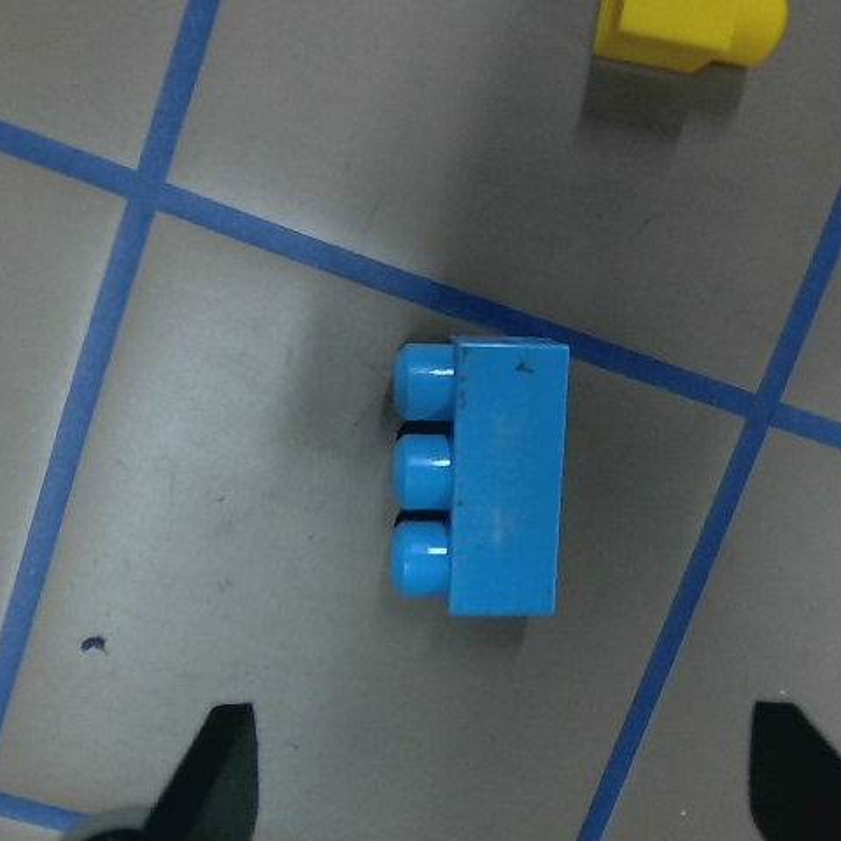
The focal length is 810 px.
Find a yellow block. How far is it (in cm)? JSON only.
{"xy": [684, 35], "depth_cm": 25.6}
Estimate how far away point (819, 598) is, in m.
0.329
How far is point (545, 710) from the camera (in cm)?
32.6
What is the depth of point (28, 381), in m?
0.284
